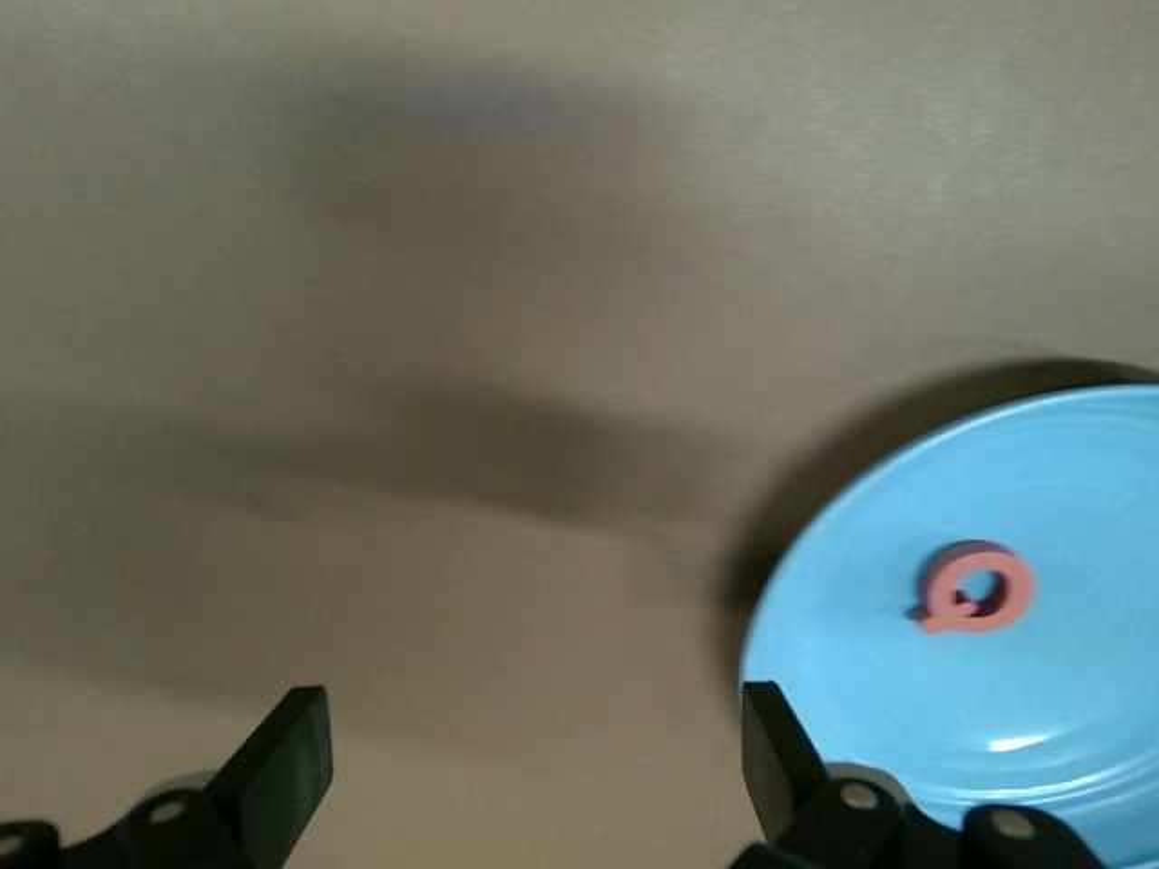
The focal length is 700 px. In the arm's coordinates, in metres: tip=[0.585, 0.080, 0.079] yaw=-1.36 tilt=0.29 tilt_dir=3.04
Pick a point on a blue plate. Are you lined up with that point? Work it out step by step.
Blue plate: pixel (1087, 489)
Going straight down, the gripper lands at: (570, 520)
Gap right in the picture ≈ 0.162 m
Gap up in the picture ≈ 0.020 m
Picture right, in the arm's axes = (cos(yaw), sin(yaw)) = (cos(-1.36), sin(-1.36)) = (0.209, -0.978)
Picture up, in the arm's axes = (-sin(yaw), cos(yaw)) = (0.978, 0.209)
Move = gap right × picture right + gap up × picture up = 0.162 × (0.209, -0.978) + 0.020 × (0.978, 0.209) = (0.053, -0.154) m
Goal = tip + move = (0.585, 0.080) + (0.053, -0.154) = (0.638, -0.074) m
Length of the move = √(0.053² + (-0.154)²) = 0.163 m
Lined up (within 0.02 m)? 0.163 ≥ 0.02, so no
